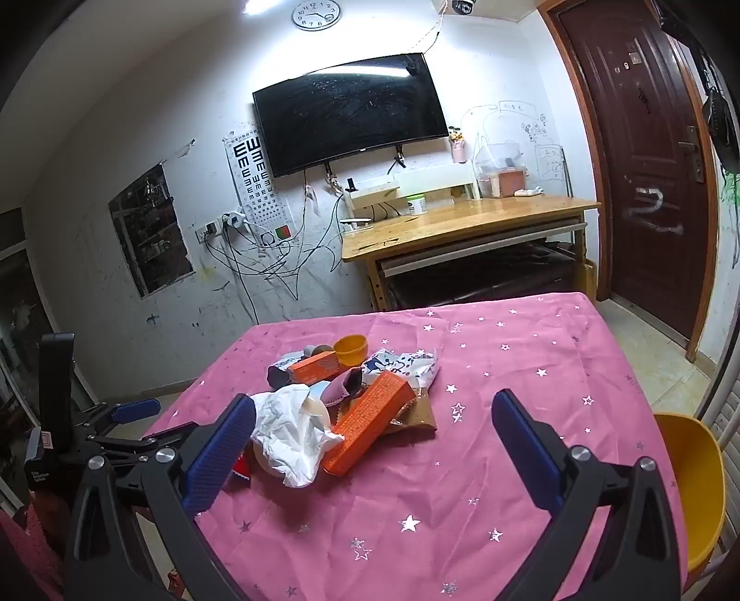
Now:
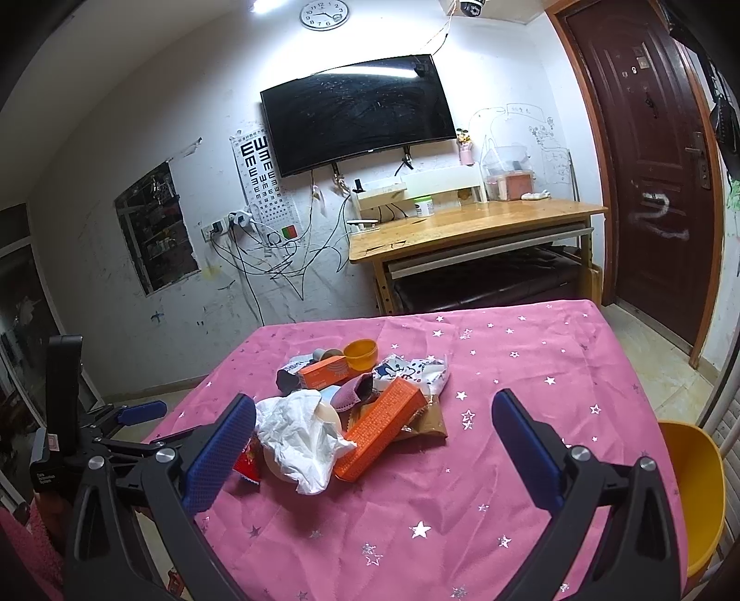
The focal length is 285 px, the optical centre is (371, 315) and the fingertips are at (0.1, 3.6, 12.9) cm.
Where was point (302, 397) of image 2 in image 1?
[290, 391]
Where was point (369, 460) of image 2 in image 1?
[358, 453]
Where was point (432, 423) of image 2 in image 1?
[421, 416]
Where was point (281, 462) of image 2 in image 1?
[269, 455]
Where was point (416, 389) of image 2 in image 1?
[404, 382]
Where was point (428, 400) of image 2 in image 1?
[416, 392]
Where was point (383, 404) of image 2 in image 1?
[370, 397]
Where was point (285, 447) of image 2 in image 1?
[273, 440]
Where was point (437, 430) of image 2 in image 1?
[426, 423]
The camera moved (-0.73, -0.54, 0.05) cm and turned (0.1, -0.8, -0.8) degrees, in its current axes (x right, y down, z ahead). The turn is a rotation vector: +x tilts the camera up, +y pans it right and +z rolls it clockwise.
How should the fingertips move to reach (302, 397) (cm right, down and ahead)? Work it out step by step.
Match in image 1: (290, 391)
Lens distortion: small
With the camera's turn undone = (290, 391) rotated by (-0.1, 0.8, 0.8) degrees = (293, 390)
Parallax in x = 293 - 302 = -9 px, too small to triangulate
Depth ≈ 22.1 cm
Right of the camera ≈ -5.7 cm
Down from the camera ≈ 6.7 cm
Offset = (right, down, depth) - fingertips = (-5.7, 6.7, 22.1) - (0.1, 3.6, 12.9) = (-5.8, 3.1, 9.2) cm
Is that point where the fingertips would close? no
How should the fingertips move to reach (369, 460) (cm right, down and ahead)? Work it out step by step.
Match in image 1: (358, 453)
Lens distortion: small
With the camera's turn undone = (358, 453) rotated by (-0.1, 0.8, 0.8) degrees = (360, 453)
Parallax in x = 360 - 369 = -9 px, too small to triangulate
Depth ≈ 19.2 cm
Right of the camera ≈ -0.1 cm
Down from the camera ≈ 10.8 cm
Offset = (right, down, depth) - fingertips = (-0.1, 10.8, 19.2) - (0.1, 3.6, 12.9) = (-0.2, 7.2, 6.3) cm
Is that point where the fingertips would close? no
